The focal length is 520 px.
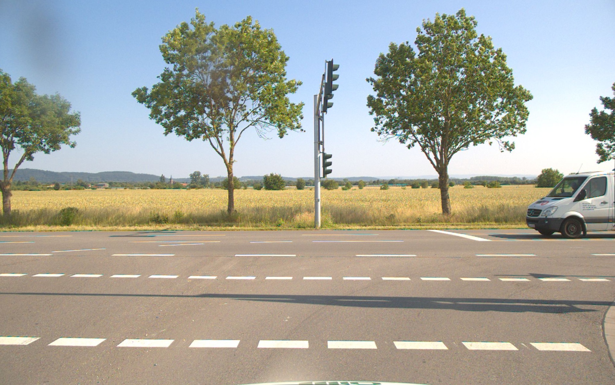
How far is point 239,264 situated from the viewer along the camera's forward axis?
35.6ft

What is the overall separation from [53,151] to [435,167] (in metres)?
26.9

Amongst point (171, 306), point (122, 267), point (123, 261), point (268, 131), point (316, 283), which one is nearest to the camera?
point (171, 306)

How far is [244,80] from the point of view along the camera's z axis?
3660 centimetres

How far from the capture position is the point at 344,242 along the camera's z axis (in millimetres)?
16228

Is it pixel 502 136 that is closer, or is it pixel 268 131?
pixel 502 136

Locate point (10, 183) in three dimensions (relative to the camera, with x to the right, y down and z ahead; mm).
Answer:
(-19533, -391, 33475)

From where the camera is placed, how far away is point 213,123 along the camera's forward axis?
32.3 metres

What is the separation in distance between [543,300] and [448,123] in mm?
25732

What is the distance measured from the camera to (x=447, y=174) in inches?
1311

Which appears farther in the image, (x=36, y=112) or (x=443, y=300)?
(x=36, y=112)

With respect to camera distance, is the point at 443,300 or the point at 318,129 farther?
the point at 318,129

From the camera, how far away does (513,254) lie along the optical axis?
1289cm

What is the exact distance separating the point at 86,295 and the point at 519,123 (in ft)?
97.1

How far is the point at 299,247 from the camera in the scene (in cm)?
1473

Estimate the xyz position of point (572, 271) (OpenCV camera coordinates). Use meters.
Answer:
(4.99, 1.50, 9.93)

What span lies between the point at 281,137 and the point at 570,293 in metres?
28.2

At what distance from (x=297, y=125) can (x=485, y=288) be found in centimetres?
2761

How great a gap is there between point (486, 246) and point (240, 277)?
8365 millimetres

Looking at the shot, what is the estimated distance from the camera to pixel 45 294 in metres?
7.62

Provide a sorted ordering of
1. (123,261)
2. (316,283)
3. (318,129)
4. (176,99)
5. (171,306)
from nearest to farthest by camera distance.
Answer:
(171,306) < (316,283) < (123,261) < (318,129) < (176,99)

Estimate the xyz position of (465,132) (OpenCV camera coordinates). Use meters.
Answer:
(9.50, -3.39, 32.13)

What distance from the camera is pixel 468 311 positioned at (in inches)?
261
